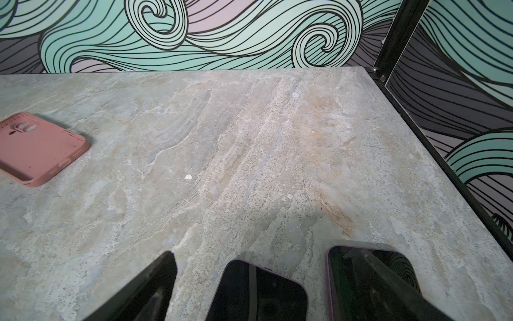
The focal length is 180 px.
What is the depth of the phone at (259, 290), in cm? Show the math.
Physical span: about 6.9 cm
Opposite edges: (216, 290), (305, 290)
Apparent span = 305 - 216 = 89 px
Depth = focal length * physical span / apparent span = 180 * 6.9 / 89 = 14.0 cm
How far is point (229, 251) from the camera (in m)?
0.169
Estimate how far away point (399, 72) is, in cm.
38.8
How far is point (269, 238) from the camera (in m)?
0.176
